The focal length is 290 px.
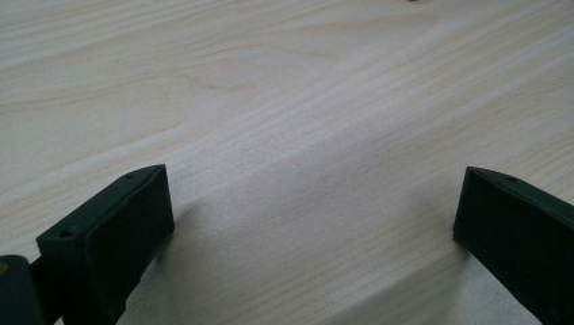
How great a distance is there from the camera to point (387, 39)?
5.36 inches

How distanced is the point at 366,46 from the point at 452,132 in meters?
0.054

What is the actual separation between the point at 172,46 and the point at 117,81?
0.096 ft

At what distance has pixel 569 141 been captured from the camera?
0.369 ft

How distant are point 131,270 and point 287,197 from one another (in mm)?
53

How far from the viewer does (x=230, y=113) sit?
119 mm

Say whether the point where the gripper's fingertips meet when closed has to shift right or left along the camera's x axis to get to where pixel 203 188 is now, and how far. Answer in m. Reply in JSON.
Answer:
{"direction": "left", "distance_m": 0.039}

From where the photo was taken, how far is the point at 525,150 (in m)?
0.111

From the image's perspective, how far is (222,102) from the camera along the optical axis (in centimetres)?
12.1

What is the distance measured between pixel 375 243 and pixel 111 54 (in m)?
0.137

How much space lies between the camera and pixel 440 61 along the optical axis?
0.130 meters

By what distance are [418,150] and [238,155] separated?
0.068 metres

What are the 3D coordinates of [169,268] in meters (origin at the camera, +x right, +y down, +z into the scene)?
(-0.037, 0.034, 0.093)

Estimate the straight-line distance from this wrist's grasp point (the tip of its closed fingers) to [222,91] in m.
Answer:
0.053

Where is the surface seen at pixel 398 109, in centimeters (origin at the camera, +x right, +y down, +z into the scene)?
(4.5, -2.2, 11.9)

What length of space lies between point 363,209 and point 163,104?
89mm

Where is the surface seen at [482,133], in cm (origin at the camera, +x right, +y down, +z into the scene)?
(7.7, -1.2, 11.4)

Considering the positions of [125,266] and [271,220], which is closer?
[125,266]

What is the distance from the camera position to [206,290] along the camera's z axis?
0.091 meters

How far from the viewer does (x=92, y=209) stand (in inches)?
2.44

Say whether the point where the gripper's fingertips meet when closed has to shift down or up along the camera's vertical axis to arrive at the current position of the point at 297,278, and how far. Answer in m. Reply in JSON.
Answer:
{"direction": "down", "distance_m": 0.029}

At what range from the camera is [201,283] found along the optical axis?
0.091 metres

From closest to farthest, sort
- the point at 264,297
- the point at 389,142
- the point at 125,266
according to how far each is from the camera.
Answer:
the point at 125,266 < the point at 264,297 < the point at 389,142

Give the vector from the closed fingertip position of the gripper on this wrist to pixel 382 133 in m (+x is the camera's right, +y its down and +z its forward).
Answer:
(0.028, -0.019, 0.001)

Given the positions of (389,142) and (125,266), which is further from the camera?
(389,142)

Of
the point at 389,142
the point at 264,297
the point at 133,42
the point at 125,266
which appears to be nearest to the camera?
the point at 125,266

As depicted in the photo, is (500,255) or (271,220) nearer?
(500,255)
